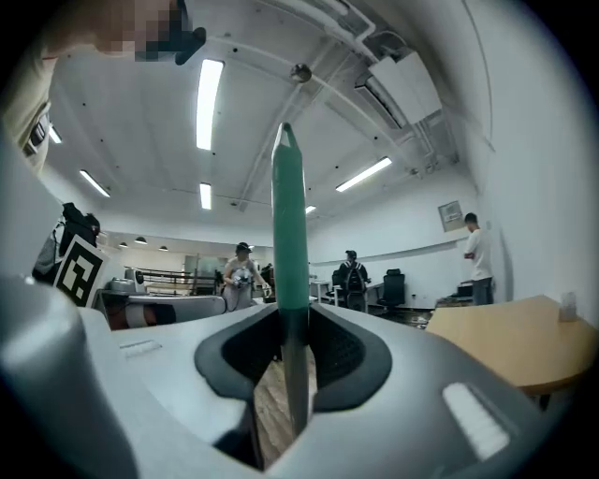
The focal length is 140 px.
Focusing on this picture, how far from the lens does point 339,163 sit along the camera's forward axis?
2933 mm

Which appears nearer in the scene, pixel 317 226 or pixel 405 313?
pixel 405 313

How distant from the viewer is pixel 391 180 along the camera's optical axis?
306.6cm

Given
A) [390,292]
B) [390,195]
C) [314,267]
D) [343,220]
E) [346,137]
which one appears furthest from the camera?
[314,267]

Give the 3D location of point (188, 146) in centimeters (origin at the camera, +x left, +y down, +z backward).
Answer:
(227.0, -188.3, -226.6)

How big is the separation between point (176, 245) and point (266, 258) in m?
3.65

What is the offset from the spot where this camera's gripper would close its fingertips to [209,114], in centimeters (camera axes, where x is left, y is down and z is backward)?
(99.2, -144.2, -106.7)

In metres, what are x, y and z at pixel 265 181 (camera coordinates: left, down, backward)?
(0.818, -1.439, -3.552)

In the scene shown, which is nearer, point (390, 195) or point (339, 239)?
point (390, 195)

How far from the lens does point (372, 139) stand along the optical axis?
2.22m

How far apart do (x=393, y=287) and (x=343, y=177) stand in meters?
2.94

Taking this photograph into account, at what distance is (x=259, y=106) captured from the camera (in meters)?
1.76

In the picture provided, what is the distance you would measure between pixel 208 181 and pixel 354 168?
3826 mm

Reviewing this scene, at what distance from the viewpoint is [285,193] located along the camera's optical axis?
95mm

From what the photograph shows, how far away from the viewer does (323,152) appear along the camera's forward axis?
2678mm

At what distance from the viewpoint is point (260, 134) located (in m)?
2.28

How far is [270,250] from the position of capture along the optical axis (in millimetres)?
6325

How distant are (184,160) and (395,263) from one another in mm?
5702

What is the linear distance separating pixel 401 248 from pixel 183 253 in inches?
267.90

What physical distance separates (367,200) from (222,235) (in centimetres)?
503.9

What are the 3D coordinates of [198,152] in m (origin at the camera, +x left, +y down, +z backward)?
(2.124, -1.825, -2.470)

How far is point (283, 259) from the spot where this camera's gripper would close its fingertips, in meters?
0.04

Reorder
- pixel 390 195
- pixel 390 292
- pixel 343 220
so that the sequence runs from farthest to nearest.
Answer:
pixel 343 220 → pixel 390 195 → pixel 390 292

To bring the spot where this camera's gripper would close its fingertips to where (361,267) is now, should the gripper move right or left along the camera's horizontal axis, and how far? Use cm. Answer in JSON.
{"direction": "right", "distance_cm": 128.5}

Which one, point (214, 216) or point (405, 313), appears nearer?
point (405, 313)

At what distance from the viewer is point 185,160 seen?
2.61 metres

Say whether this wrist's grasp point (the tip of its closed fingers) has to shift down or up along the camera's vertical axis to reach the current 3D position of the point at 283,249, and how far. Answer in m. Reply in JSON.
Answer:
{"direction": "up", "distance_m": 0.044}
